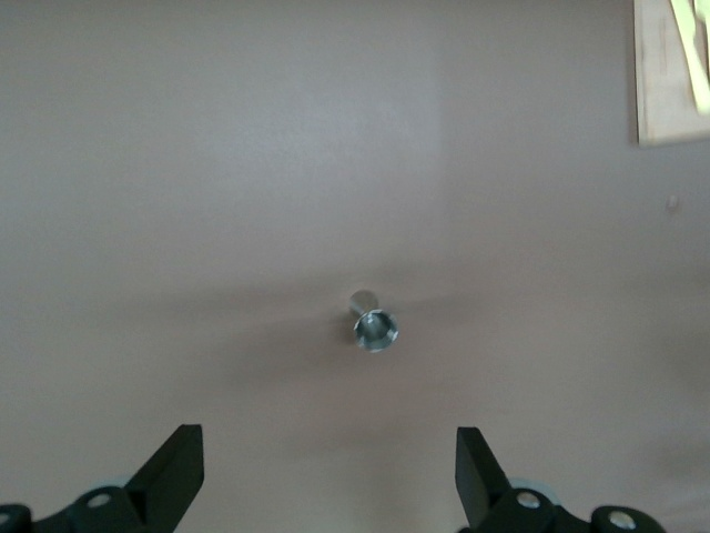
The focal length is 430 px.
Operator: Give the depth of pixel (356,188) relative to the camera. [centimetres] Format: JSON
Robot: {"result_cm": 55.9}
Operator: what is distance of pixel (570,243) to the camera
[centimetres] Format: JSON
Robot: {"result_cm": 60.9}
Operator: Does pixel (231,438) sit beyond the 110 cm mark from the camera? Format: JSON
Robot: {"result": false}
